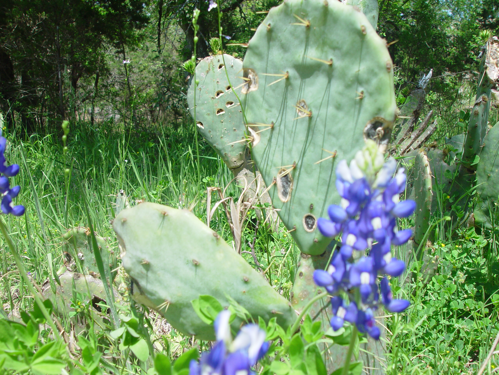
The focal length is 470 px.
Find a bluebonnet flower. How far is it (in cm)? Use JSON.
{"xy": [364, 238], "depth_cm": 26.3}
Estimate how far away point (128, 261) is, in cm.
37.8
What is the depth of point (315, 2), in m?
0.394
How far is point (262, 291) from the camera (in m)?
0.361
